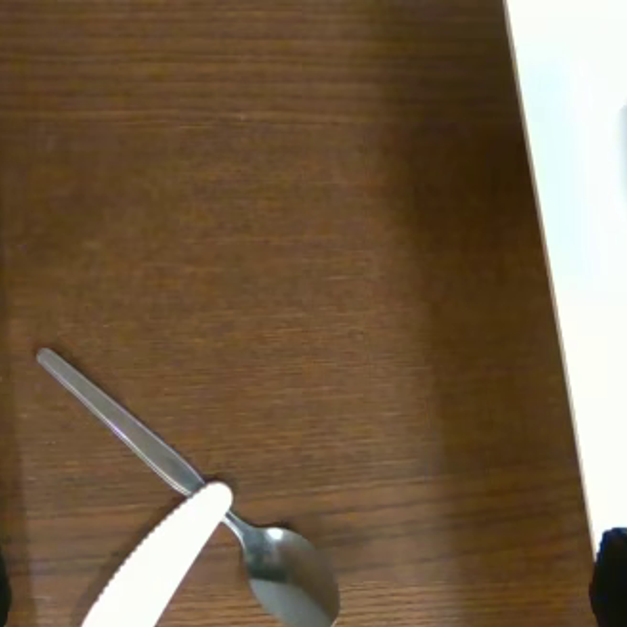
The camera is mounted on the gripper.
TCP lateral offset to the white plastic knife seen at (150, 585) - left: 5 cm
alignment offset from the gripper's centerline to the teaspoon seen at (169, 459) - left: 5 cm; down: 6 cm
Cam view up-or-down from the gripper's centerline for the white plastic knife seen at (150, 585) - down
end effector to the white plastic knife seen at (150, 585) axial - 9 cm
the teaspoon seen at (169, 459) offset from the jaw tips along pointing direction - 11 cm
